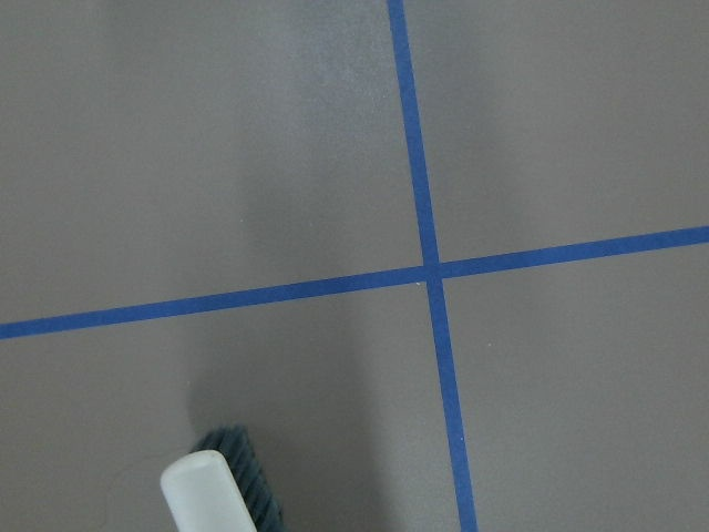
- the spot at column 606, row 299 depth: 31.1 cm
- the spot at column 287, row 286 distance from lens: 32.6 cm
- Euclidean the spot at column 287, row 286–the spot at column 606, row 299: 19.6 cm
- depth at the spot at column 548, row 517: 30.7 cm
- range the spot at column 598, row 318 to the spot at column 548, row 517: 12.3 cm
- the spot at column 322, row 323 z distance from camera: 32.4 cm
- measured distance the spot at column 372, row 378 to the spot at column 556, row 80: 21.8 cm
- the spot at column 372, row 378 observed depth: 31.9 cm
